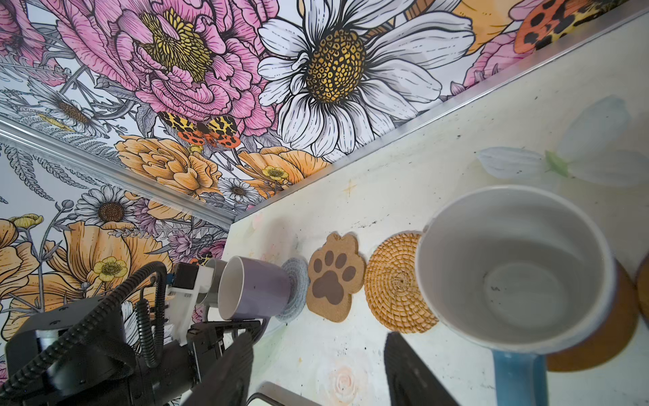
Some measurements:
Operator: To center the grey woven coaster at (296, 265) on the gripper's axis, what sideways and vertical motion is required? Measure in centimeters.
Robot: left by 3.6, down by 18.2
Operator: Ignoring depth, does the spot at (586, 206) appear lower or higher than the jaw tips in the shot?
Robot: Higher.
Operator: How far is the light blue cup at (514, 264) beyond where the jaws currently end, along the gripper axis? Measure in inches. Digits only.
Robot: 3.4
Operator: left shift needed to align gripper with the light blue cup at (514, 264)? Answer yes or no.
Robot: No.
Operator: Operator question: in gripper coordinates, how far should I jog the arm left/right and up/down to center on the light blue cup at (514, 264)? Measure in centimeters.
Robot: right by 16.3, down by 3.0
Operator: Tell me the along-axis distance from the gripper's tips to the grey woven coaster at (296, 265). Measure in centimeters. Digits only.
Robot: 27.6
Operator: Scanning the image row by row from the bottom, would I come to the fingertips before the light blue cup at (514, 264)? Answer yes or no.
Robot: Yes.
